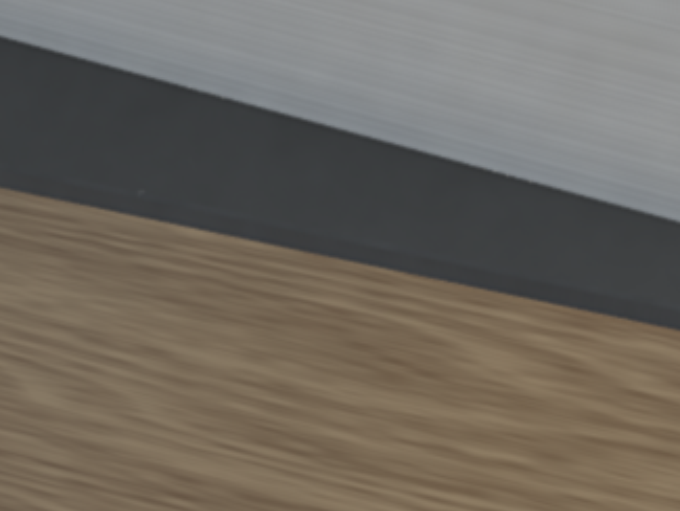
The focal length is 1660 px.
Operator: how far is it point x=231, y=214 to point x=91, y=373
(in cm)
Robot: 100.6
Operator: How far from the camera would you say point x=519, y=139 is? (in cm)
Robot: 56.3
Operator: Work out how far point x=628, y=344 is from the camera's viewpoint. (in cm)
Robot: 152.2
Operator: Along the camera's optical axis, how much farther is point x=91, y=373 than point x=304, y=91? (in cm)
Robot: 100.2
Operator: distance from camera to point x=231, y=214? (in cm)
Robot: 61.5
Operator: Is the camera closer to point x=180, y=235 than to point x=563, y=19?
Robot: no
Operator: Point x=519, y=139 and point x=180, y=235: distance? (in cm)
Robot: 108.2
